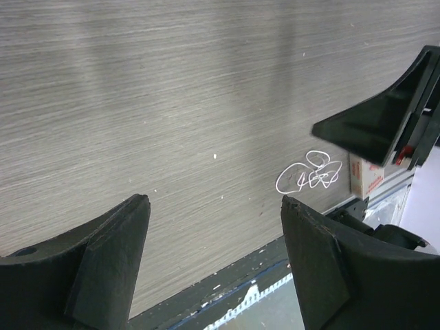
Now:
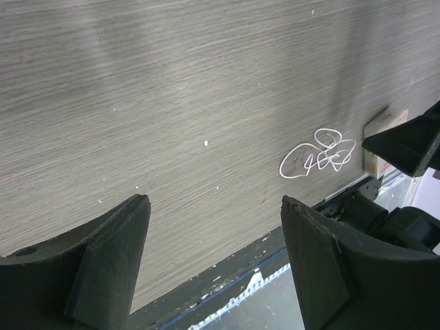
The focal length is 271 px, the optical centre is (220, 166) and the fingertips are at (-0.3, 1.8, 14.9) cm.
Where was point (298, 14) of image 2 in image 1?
[292, 56]
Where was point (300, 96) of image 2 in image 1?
[293, 121]
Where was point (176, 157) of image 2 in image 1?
[190, 167]
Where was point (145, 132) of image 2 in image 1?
[167, 143]
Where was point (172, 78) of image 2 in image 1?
[192, 100]
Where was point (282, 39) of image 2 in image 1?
[279, 74]
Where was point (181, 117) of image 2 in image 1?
[196, 132]
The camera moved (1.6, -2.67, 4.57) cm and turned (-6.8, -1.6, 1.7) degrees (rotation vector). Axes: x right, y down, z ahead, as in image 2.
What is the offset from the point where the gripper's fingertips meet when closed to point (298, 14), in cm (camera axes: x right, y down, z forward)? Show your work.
Same point in image 1: (292, 56)
Lens distortion: small
Without the rotation = (292, 56) rotated by (6.8, 1.6, -1.7) degrees = (301, 13)
Disparity in x = 301 - 298 = 3 px, too small to triangulate
Depth by eye ≈ 26.6 cm
Right of the camera ≈ 7.7 cm
Down from the camera ≈ -15.1 cm
Offset = (right, down, depth) - fingertips = (7.7, -15.1, 26.6) - (-0.3, 1.8, 14.9) = (8.0, -16.9, 11.7) cm
If I closed now, would that point be between the fingertips? no
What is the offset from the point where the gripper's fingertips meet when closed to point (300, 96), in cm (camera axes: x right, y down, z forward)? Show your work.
Same point in image 1: (293, 121)
Lens distortion: small, but there's too little parallax to triangulate reliably
Depth by eye ≈ 31.8 cm
Right of the camera = (x - centre x) × depth / focal length = (300 - 220) × 31.8 / 271 = 9.4 cm
Down from the camera = (y - centre y) × depth / focal length = (96 - 166) × 31.8 / 271 = -8.2 cm
Offset = (right, down, depth) - fingertips = (9.4, -8.2, 31.8) - (-0.3, 1.8, 14.9) = (9.7, -10.0, 16.9) cm
If I closed now, would that point be between the fingertips? no
